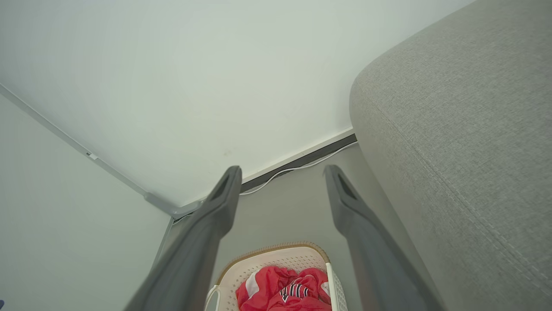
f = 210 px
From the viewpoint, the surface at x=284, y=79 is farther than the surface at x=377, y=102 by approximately 249 millimetres.
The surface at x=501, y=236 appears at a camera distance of 147 millimetres.
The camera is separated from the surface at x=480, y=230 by 161 millimetres.
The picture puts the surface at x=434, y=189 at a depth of 207 millimetres.
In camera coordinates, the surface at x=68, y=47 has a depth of 504 millimetres.
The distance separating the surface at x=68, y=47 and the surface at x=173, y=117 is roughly 292 millimetres.
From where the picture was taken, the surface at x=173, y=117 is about 638 millimetres away.
